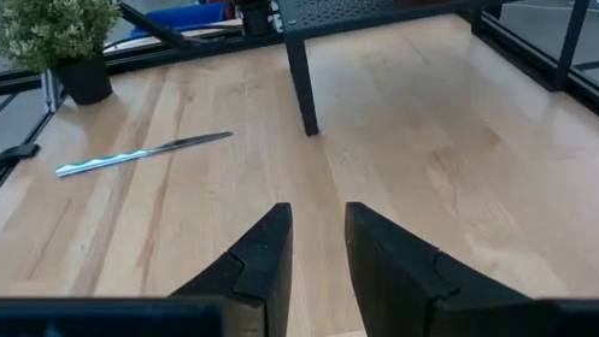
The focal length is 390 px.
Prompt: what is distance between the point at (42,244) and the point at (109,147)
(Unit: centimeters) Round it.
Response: 17 centimeters

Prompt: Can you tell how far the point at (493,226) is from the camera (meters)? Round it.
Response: 0.35 meters

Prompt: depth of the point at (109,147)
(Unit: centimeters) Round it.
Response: 52 centimeters

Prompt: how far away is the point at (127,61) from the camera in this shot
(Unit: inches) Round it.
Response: 28 inches

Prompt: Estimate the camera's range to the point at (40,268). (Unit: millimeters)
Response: 370 millimeters

